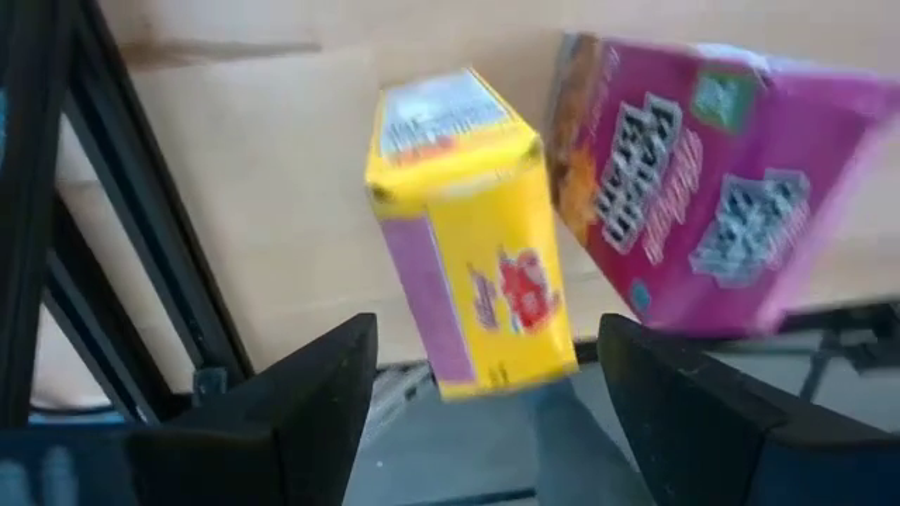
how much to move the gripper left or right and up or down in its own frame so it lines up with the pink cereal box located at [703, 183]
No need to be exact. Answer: 5 cm right; 3 cm up
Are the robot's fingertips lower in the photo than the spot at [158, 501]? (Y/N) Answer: N
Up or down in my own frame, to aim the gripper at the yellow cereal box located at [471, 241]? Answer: Up
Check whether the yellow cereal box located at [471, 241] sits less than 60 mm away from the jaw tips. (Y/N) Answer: Y
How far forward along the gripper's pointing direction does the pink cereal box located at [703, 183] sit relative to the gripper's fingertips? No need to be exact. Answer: About 2 cm
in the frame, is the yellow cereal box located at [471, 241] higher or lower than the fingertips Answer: Higher
